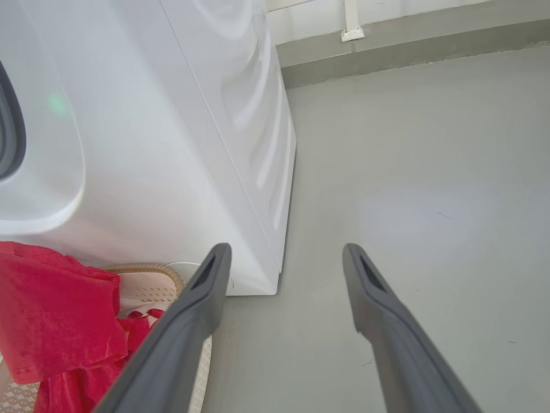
### Find the depth of the basket @ (151, 287).
(A) 406 mm
(B) 736 mm
(C) 2413 mm
(D) 1332 mm
(A) 406 mm

### The clothes @ (49, 304) to the washing machine @ (169, 144), how far?
(A) 55 mm
(B) 108 mm
(C) 211 mm
(C) 211 mm

### which is nearer, the spot at pixel (436, 320) or the clothes @ (49, 304)
(A) the clothes @ (49, 304)
(B) the spot at pixel (436, 320)
(A) the clothes @ (49, 304)

### Say the depth of the spot at pixel (109, 315).
(A) 163 mm
(B) 40 mm
(C) 328 mm
(D) 81 mm
(C) 328 mm

### What depth does the camera see the washing machine @ (169, 144) at?
(A) 488 mm
(B) 232 mm
(C) 2166 mm
(D) 1029 mm
(B) 232 mm

### what is the distance from camera to the spot at pixel (231, 327) minus the distance to the spot at pixel (162, 358)
(A) 375 mm
(B) 745 mm
(C) 189 mm
(A) 375 mm

